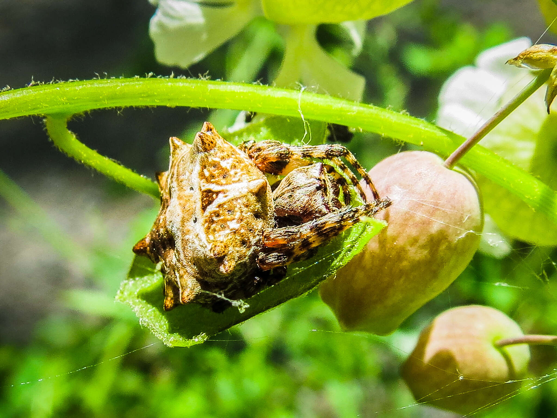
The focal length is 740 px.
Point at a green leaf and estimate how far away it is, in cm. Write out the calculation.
Pixel: (267, 299)
Opposite edges: (140, 319), (383, 226)
Size in the image = √((383 - 140)² + (319 - 226)²) = 260 px
True size ≈ 1.6 cm
Distance from the camera = focal length × true size / size in the image = 740 × 1.6 / 260 = 4.6 cm
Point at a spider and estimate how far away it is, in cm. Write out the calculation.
Pixel: (247, 213)
Opposite edges: (137, 253), (362, 169)
Size in the image = √((362 - 137)² + (253 - 169)²) = 240 px
True size ≈ 1.4 cm
Distance from the camera = focal length × true size / size in the image = 740 × 1.4 / 240 = 4.3 cm
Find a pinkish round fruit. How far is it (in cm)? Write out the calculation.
Pixel: (408, 245)
Opposite edges: (358, 330), (453, 169)
Size in the image = √((453 - 358)² + (330 - 169)²) = 187 px
True size ≈ 1.2 cm
Distance from the camera = focal length × true size / size in the image = 740 × 1.2 / 187 = 4.7 cm
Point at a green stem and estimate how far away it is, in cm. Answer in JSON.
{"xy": [96, 157], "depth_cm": 5.2}
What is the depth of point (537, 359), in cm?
5.3
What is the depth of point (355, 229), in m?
0.044
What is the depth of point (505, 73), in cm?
6.0
